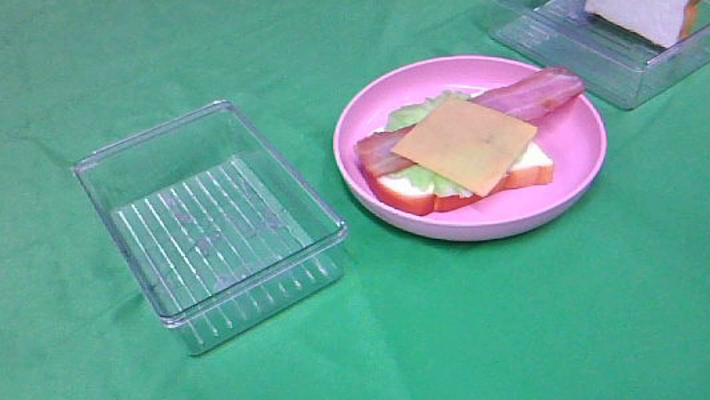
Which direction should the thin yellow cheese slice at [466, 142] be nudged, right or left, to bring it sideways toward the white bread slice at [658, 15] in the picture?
Right
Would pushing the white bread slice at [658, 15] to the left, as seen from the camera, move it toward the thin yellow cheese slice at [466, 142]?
Yes
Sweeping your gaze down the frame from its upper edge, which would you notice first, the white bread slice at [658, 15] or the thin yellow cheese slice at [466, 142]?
The white bread slice
